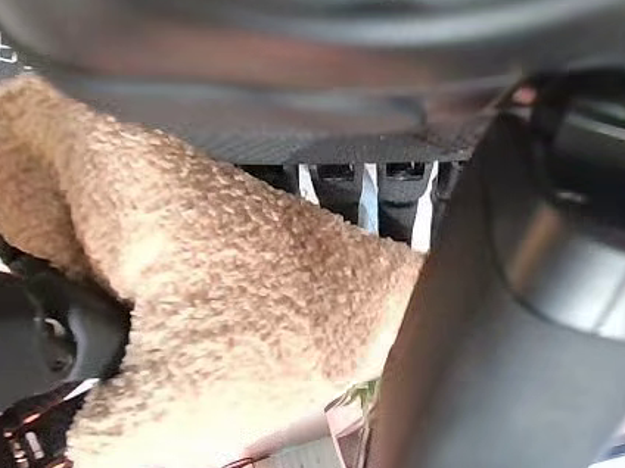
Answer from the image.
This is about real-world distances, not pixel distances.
how far the spot at <588, 414> from the spot at <53, 445>
Answer in a sentence. Answer: A straight line from the spot at <588, 414> to the spot at <53, 445> would be 15.4 centimeters long.
Work out whether the spot at <345, 25> or the spot at <53, 445> is the more distant one. Answer in a sentence. Answer: Comparing the spot at <53, 445> and the spot at <345, 25>, the more distant object is the spot at <53, 445>.
Assess if the spot at <179, 33> is at a larger distance from the camera than the spot at <291, 343>. Answer: No
Let me know the depth of the spot at <372, 243>. Answer in a sentence. Answer: Along the camera's viewing axis, the spot at <372, 243> is 11.2 centimeters out.
how much further back is the spot at <332, 246> compared to the spot at <588, 414>
Answer in a sentence. Answer: With the spot at <588, 414> set to zero depth, the spot at <332, 246> sits at 5.1 centimeters.
